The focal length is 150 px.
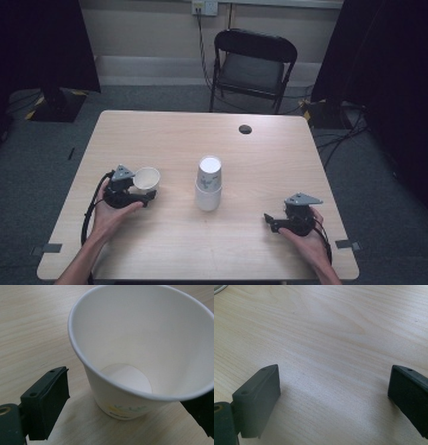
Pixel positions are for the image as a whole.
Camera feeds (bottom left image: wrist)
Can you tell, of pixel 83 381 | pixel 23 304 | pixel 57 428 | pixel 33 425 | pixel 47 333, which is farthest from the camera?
pixel 23 304

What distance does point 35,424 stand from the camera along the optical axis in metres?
0.07

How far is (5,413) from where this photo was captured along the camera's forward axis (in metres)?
0.06

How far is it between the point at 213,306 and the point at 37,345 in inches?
10.37

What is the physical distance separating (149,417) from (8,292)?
0.24 metres

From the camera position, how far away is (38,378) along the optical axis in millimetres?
133

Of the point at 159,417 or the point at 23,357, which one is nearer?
the point at 159,417

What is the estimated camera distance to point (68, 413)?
0.12 meters

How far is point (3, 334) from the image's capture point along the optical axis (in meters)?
0.16

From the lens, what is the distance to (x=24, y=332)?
0.529 ft

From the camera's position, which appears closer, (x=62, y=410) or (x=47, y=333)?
(x=62, y=410)

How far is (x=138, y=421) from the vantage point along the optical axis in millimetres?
120

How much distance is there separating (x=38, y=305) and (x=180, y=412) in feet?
0.67

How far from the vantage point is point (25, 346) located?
0.15 m

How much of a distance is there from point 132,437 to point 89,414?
1.54 inches

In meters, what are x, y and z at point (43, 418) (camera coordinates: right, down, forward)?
(-0.029, 0.025, 0.066)

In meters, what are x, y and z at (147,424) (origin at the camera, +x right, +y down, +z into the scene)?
(0.033, 0.049, 0.119)

